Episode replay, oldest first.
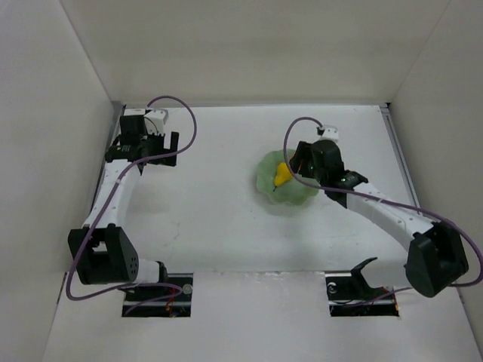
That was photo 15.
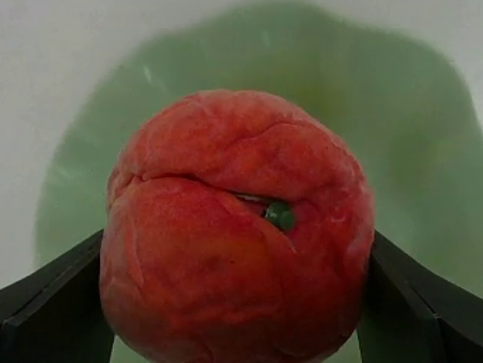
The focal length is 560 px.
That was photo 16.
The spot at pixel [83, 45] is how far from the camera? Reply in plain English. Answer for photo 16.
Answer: It's roughly 36.2 centimetres from the lens.
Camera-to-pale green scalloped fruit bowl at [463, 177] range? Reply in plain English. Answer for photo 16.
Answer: Somewhere near 22.8 centimetres.
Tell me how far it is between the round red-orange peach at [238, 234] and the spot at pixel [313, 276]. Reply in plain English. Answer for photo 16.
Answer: approx 1.7 centimetres
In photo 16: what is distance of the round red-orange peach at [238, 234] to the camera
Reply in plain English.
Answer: About 10.5 centimetres from the camera.
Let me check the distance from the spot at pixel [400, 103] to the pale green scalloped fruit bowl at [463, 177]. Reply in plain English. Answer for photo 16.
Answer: It's about 4.4 centimetres.
